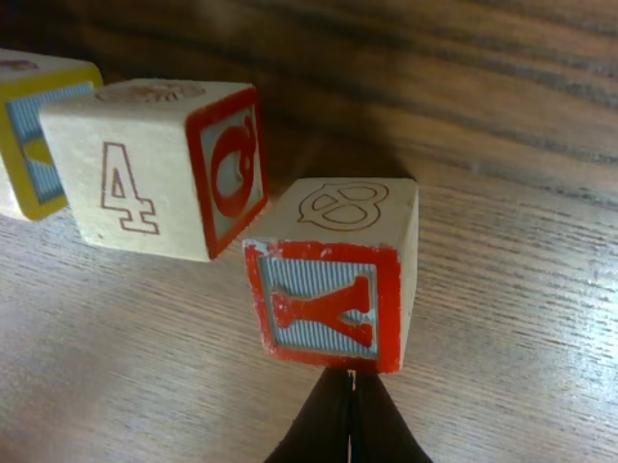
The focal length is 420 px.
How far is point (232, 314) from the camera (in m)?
0.130
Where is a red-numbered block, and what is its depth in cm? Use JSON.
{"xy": [330, 248], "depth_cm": 7.2}
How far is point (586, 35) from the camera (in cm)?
7.5
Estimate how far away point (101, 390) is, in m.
0.170
